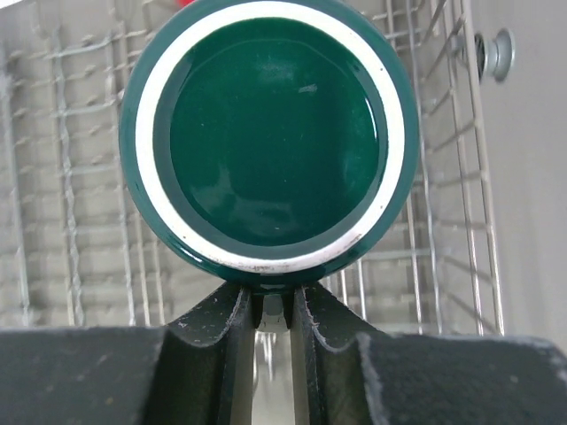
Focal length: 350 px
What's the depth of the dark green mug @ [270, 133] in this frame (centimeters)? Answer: 9 centimeters.
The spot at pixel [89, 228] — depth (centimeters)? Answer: 34 centimeters.
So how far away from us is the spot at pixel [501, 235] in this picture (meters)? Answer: 0.27 meters.
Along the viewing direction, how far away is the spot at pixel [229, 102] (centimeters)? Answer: 9 centimeters.
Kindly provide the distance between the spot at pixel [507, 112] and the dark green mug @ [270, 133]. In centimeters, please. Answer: 26 centimeters.
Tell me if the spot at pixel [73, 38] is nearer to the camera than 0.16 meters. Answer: No.
